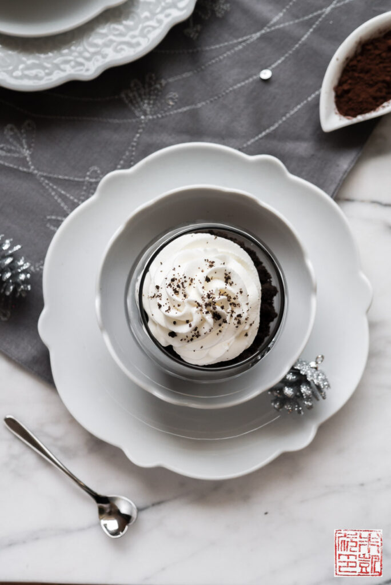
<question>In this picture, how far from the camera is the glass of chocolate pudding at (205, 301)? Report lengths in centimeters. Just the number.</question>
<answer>40.7</answer>
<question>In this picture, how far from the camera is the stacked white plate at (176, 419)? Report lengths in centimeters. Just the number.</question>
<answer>45.9</answer>
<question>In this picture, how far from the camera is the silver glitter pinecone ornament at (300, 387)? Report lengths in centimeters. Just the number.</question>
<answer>44.3</answer>
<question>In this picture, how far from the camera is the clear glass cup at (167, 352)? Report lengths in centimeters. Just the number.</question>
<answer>43.2</answer>
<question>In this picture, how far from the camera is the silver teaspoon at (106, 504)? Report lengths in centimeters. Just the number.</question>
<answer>47.9</answer>
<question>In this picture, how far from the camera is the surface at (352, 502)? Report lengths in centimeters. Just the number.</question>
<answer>48.4</answer>
